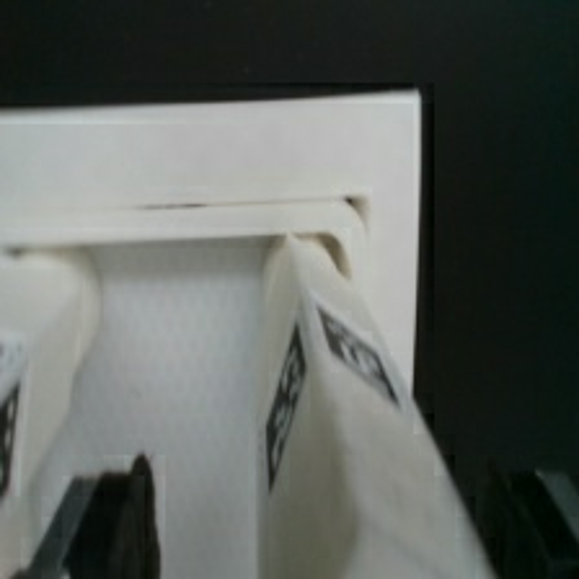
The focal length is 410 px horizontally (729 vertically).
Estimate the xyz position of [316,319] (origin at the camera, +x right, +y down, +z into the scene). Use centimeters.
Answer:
(0.6, 0.5, 10.5)

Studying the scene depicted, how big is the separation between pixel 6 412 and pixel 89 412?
0.272 ft

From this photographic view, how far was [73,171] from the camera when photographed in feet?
0.487

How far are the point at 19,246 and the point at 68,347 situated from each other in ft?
0.091

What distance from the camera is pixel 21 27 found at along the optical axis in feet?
0.538

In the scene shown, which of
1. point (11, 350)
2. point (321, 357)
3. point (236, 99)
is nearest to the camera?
point (321, 357)

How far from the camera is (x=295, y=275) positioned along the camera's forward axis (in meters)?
0.111

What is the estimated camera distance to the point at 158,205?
0.504ft

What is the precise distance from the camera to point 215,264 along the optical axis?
18.5 centimetres

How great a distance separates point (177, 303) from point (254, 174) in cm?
5.7

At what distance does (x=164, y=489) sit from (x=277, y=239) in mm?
91

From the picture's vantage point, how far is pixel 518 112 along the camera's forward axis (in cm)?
19.2

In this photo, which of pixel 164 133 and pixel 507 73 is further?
pixel 507 73

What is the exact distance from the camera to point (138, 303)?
0.183 metres

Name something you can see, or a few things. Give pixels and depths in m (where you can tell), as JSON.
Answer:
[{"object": "white square plastic leg", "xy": [363, 440]}, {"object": "white rimmed plastic tabletop", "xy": [208, 182], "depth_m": 0.153}, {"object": "black-and-white square tag", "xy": [290, 394], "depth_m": 0.101}]

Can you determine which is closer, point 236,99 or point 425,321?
point 236,99

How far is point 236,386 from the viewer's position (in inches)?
7.63

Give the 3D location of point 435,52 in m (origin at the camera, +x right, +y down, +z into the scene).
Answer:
(0.064, -0.059, 0.184)
